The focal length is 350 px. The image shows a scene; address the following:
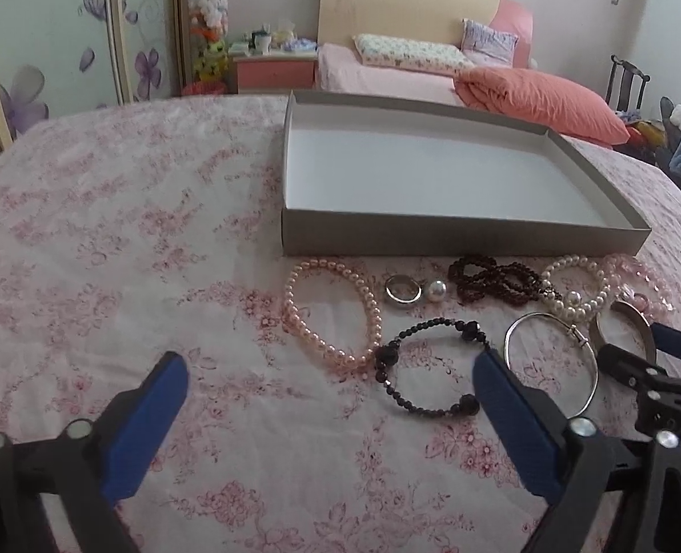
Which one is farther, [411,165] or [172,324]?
[411,165]

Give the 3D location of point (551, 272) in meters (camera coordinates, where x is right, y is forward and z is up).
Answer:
(0.153, 0.223, 0.001)

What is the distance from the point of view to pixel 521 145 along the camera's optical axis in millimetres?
365

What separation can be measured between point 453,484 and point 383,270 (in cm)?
12.6

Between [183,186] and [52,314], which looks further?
[183,186]

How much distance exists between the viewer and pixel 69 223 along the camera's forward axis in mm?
209

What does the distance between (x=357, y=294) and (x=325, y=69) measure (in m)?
1.670

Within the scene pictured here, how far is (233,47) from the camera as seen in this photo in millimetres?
1631

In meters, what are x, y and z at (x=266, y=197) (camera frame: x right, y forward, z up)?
(-0.054, 0.247, 0.057)

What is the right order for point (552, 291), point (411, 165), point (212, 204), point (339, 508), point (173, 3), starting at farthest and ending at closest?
point (173, 3) → point (411, 165) → point (212, 204) → point (552, 291) → point (339, 508)

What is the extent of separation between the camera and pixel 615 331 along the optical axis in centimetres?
19.0

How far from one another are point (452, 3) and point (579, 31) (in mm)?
1194

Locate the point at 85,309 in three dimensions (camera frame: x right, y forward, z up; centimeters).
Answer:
(-14.7, 16.3, -2.1)

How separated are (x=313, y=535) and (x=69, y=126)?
0.513 m

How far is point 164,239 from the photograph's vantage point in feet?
0.681

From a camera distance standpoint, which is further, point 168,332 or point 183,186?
point 183,186

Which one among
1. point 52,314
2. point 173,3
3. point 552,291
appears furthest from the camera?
point 173,3

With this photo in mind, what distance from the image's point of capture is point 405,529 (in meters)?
0.113

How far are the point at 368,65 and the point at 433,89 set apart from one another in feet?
1.279

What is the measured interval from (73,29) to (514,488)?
57.78 inches

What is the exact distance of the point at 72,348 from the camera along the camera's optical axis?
0.477 feet

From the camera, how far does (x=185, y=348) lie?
159 mm

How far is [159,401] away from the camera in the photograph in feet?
0.275
